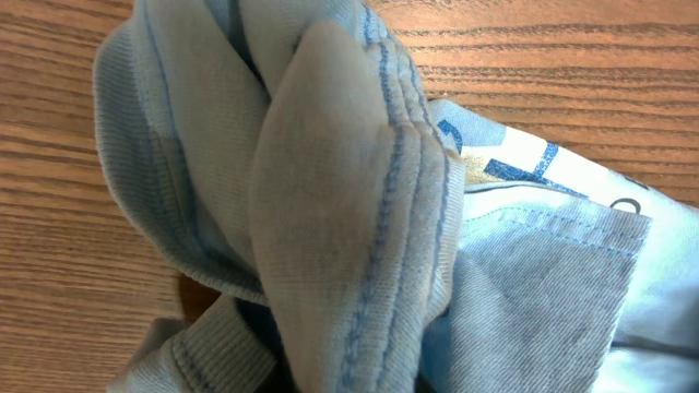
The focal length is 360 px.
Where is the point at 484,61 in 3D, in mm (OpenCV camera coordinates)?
(56, -57, 149)

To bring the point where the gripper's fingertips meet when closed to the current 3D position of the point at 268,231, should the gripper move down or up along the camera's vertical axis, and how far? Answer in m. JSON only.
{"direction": "up", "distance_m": 0.025}

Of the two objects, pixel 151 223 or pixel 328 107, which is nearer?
pixel 328 107

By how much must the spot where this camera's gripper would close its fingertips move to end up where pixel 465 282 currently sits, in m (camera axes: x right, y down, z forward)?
(0.050, 0.003, 0.057)

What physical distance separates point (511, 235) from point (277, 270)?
0.122 meters

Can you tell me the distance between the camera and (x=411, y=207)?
0.077 metres

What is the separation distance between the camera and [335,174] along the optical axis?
82 mm

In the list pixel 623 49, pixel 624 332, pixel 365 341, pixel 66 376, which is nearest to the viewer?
pixel 365 341

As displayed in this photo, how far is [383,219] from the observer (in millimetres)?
76

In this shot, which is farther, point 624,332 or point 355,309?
point 624,332

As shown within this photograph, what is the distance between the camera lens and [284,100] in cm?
9.6

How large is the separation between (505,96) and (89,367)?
0.236m

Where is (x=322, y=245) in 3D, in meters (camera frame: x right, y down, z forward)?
(-0.006, 0.011, 0.079)

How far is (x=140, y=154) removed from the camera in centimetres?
12.5

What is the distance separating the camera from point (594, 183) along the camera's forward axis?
0.549 ft

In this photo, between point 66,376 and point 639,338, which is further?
point 639,338

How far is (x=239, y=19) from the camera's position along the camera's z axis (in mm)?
117

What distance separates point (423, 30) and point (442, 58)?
0.046 ft

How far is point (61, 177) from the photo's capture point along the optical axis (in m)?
0.144

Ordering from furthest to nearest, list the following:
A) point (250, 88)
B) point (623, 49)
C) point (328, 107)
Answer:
point (623, 49) → point (250, 88) → point (328, 107)

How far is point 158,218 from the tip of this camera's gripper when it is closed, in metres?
0.082

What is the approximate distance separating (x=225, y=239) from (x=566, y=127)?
156 millimetres

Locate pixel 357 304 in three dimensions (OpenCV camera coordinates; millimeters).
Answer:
(1, 21, 71)

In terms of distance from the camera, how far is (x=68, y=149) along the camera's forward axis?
0.141 meters

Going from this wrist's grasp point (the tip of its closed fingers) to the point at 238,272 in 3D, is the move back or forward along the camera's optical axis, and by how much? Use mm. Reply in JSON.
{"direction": "forward", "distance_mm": 33}

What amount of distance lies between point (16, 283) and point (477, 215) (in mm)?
208

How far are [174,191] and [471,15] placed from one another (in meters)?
0.134
